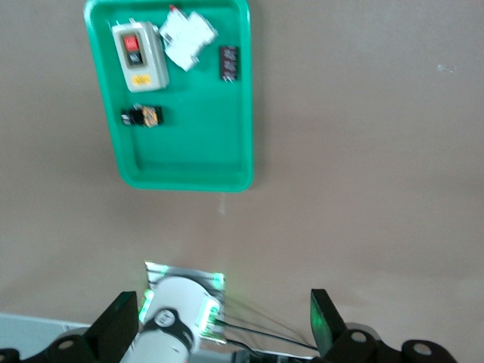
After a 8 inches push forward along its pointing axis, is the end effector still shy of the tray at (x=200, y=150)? Yep.
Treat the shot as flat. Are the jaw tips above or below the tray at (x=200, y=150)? Below.
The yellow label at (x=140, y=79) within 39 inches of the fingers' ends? Yep.
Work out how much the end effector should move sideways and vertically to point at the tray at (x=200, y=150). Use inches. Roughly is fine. 3 inches to the left, 4 inches up.
